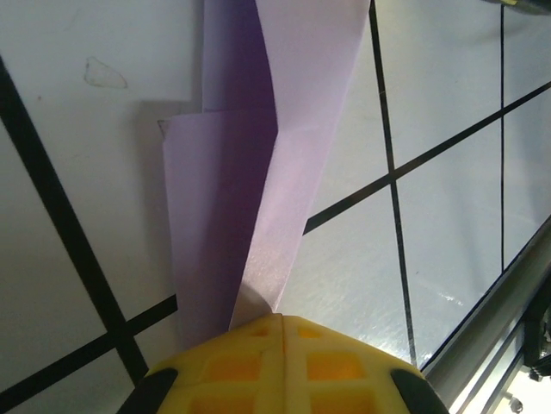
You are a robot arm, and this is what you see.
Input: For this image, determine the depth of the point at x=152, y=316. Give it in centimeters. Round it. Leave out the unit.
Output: 8
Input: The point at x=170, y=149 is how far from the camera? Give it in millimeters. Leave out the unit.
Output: 73
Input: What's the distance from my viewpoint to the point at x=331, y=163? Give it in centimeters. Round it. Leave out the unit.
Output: 10
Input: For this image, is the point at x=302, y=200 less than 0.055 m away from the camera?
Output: no
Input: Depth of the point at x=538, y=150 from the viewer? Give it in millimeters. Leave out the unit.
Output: 221
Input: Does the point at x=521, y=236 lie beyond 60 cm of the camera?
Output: no
